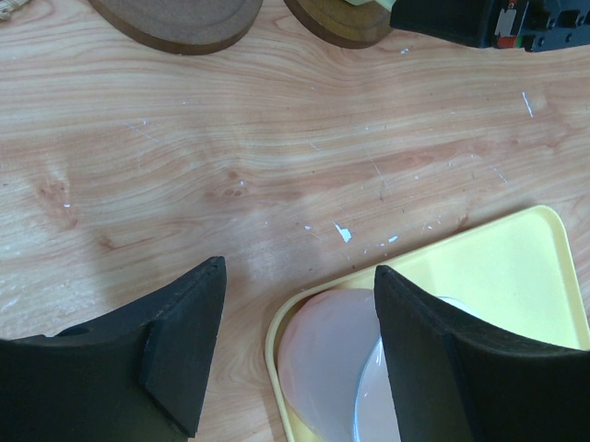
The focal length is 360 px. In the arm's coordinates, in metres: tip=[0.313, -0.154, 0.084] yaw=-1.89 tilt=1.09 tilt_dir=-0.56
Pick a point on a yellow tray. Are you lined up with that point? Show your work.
Yellow tray: pixel (507, 267)
Spot straight below the gripper: (248, 271)
Gap right in the picture: about 0.233 m
Gap up in the picture: about 0.011 m
Picture right, in the arm's axes = (cos(yaw), sin(yaw)) = (cos(-1.89), sin(-1.89)) = (-0.314, -0.949)
Picture up, in the arm's axes = (-sin(yaw), cos(yaw)) = (0.949, -0.314)
Move = gap right * picture right + gap up * picture up = 0.233 * (-0.314, -0.949) + 0.011 * (0.949, -0.314) = (-0.063, -0.225) m
Target = tip + move = (0.313, -0.154) + (-0.063, -0.225) = (0.250, -0.379) m
Distance to move = sqrt((-0.063)^2 + (-0.225)^2) = 0.234 m
Lined up (within 0.02 m)? 0.234 >= 0.02, so no
